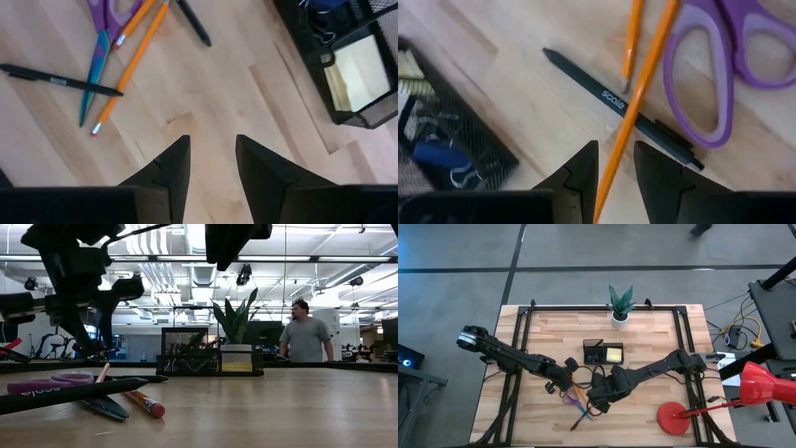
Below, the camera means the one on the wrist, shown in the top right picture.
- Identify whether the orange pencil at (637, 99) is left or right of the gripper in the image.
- Right.
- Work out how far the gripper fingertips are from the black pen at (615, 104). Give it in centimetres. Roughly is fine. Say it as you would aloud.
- Four centimetres.
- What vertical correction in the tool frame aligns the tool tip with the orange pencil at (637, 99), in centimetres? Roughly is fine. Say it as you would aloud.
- Two centimetres up.
